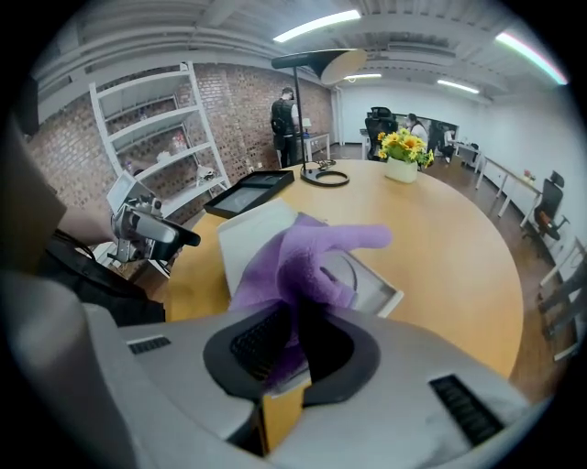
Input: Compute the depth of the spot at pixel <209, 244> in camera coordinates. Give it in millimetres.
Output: About 332 millimetres.
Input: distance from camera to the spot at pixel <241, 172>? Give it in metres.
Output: About 2.434 metres.
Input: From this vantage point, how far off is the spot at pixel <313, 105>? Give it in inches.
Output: About 139.2 inches.
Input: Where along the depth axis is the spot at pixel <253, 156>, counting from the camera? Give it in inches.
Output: About 99.6 inches.
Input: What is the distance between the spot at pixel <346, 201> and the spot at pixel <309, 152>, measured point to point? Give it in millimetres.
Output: About 2554 millimetres.
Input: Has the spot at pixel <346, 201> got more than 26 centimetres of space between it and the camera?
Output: Yes.
